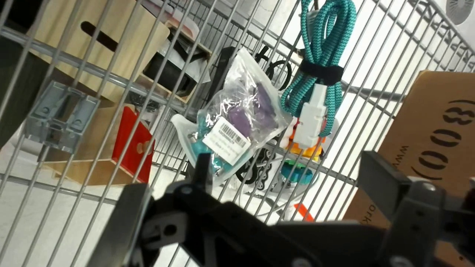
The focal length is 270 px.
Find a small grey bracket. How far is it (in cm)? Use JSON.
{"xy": [61, 113], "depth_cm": 22.5}
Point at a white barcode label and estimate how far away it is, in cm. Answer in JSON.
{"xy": [225, 140], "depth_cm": 28.2}
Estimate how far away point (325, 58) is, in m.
0.29
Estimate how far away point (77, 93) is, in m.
0.23
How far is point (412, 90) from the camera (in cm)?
39.7
